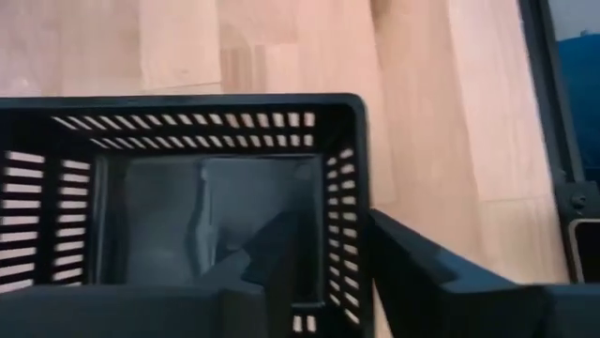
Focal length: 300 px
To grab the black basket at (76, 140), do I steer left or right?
left
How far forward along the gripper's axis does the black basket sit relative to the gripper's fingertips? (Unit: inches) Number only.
1.7
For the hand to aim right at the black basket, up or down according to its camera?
up
